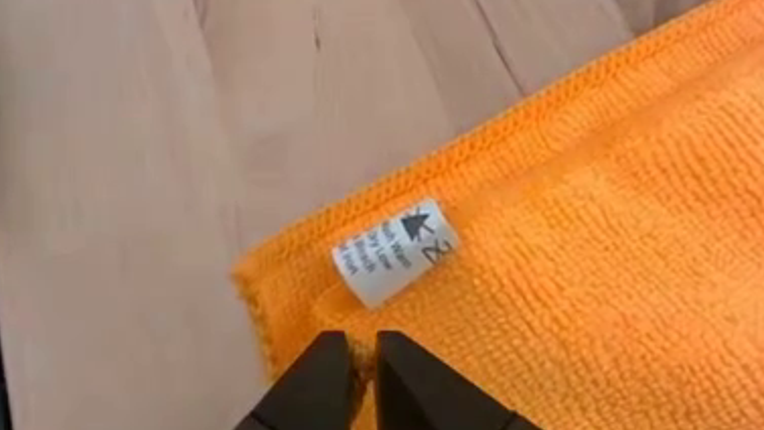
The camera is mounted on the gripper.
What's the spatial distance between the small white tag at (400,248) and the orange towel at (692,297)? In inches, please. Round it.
2 in.
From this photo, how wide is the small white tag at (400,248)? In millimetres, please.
11 mm.
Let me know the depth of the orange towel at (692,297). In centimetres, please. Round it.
12 cm.
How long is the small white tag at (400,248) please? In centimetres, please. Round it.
2 cm.
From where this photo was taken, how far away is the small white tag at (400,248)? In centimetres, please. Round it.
12 cm.
